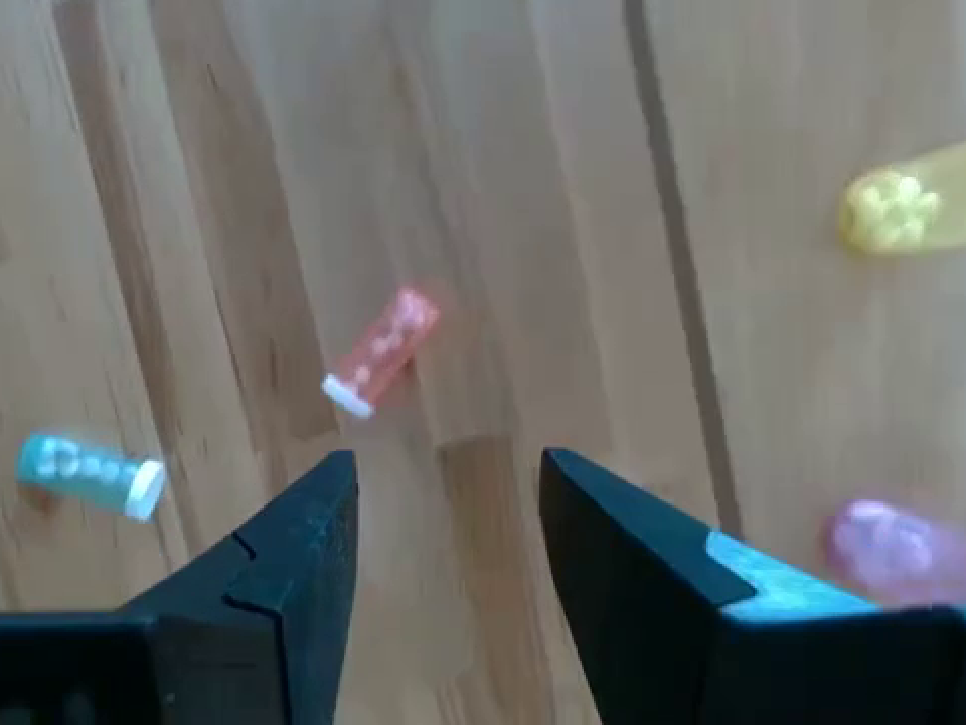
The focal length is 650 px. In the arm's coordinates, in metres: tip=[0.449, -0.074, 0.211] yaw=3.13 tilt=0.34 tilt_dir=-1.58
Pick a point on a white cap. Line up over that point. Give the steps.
White cap: pixel (149, 476)
Going straight down, the gripper lands at: (420, 391)
Error right in the image ≈ -0.128 m
Error up in the image ≈ -0.038 m
Image right, in the arm's axes = (cos(yaw), sin(yaw)) = (cos(3.13), sin(3.13)) = (-1.000, 0.012)
Image up, in the arm's axes = (-sin(yaw), cos(yaw)) = (-0.012, -1.000)
Move = error right · image right + error up · image up = -0.128 · (-1.000, 0.012) + (-0.038) · (-0.012, -1.000) = (0.128, 0.036) m
Target = tip + move = (0.449, -0.074) + (0.128, 0.036) = (0.577, -0.038) m
Length of the move = √(0.128² + 0.036²) = 0.133 m
Lined up already (within 0.02 m)? 0.133 ≥ 0.02, so no
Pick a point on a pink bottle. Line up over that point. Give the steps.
Pink bottle: pixel (918, 562)
Going straight down, the gripper lands at: (420, 391)
Error right in the image ≈ 0.264 m
Error up in the image ≈ -0.092 m
Image right, in the arm's axes = (cos(yaw), sin(yaw)) = (cos(3.13), sin(3.13)) = (-1.000, 0.012)
Image up, in the arm's axes = (-sin(yaw), cos(yaw)) = (-0.012, -1.000)
Move = error right · image right + error up · image up = 0.264 · (-1.000, 0.012) + (-0.092) · (-0.012, -1.000) = (-0.263, 0.095) m
Target = tip + move = (0.449, -0.074) + (-0.263, 0.095) = (0.186, 0.021) m
Length of the move = √((-0.263)² + 0.095²) = 0.280 m
Lined up already (within 0.02 m)? 0.280 ≥ 0.02, so no
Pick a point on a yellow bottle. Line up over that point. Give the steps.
Yellow bottle: pixel (944, 200)
Going straight down, the gripper lands at: (420, 391)
Error right in the image ≈ 0.259 m
Error up in the image ≈ 0.095 m
Image right, in the arm's axes = (cos(yaw), sin(yaw)) = (cos(3.13), sin(3.13)) = (-1.000, 0.012)
Image up, in the arm's axes = (-sin(yaw), cos(yaw)) = (-0.012, -1.000)
Move = error right · image right + error up · image up = 0.259 · (-1.000, 0.012) + 0.095 · (-0.012, -1.000) = (-0.260, -0.092) m
Target = tip + move = (0.449, -0.074) + (-0.260, -0.092) = (0.189, -0.166) m
Length of the move = √((-0.260)² + (-0.092)²) = 0.276 m
Lined up already (within 0.02 m)? 0.276 ≥ 0.02, so no
